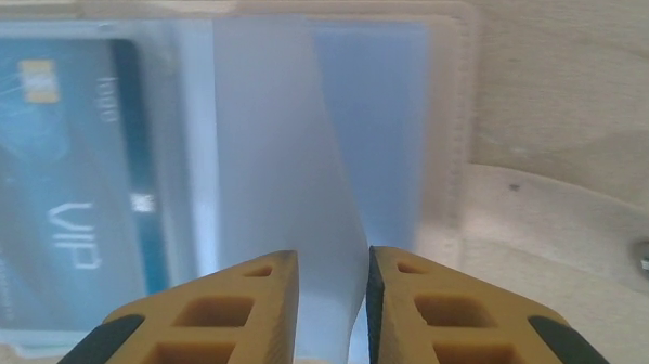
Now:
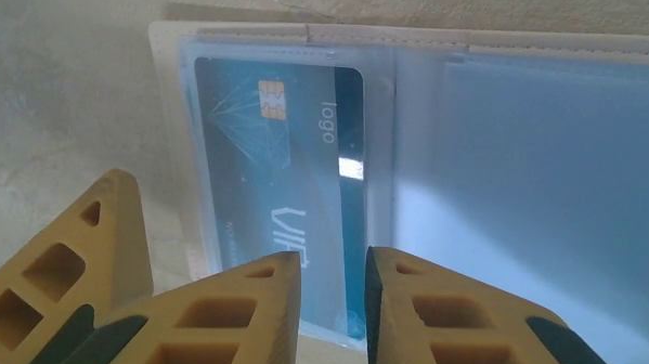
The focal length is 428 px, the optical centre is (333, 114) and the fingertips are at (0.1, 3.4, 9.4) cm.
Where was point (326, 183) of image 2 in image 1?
[111, 167]
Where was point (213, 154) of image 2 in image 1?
out of view
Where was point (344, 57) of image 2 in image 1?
[118, 29]
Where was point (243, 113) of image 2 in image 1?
[1, 100]
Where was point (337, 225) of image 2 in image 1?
[129, 211]
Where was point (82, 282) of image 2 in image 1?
out of view
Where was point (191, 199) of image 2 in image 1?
out of view
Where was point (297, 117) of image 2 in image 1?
[71, 97]
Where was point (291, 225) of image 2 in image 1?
[76, 223]
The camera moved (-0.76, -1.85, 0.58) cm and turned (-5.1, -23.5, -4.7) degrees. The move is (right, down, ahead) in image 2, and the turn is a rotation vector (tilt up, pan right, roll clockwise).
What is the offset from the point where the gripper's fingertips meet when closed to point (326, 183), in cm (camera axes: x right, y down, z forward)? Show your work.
Match in image 1: (111, 167)
Lens distortion: small
Without the rotation = (111, 167) rotated by (5.1, 23.5, 4.7) degrees = (303, 115)
Shift in y = 115 - 183 = -68 px
Pixels from centre = 115 - 114 = 1 px
Depth = (focal length · move down - pixels from centre · move ahead) / shift = (428 · (-1.85) - 1 · 0.58) / (-68) = (-791.8 - 0.58) / (-68) = -792.38 / (-68) = 11.7 cm
Right of the camera = (x - centre x) · depth / focal length = (326 - 333) · 11.7 / 428 = -0.2 cm
Down from the camera = (y - centre y) · depth / focal length = (183 - 114) · 11.7 / 428 = 1.9 cm
From the fingertips = (right, down, depth) - fingertips = (-0.2, 1.9, 11.7) - (0.1, 3.4, 9.4) = (-0.3, -1.5, 2.3) cm
Is that point where the fingertips would close? no
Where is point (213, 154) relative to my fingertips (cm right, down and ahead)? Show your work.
Match in image 1: out of view, so can't triangulate
Depth ≈ 13.5 cm
Right of the camera = (x - centre x) · depth / focal length = (213 - 333) · 13.5 / 428 = -3.8 cm
Down from the camera = (y - centre y) · depth / focal length = (154 - 114) · 13.5 / 428 = 1.3 cm
From the fingertips = (right, down, depth) - fingertips = (-3.8, 1.3, 13.5) - (0.1, 3.4, 9.4) = (-3.9, -2.1, 4.1) cm
Is that point where the fingertips would close? no
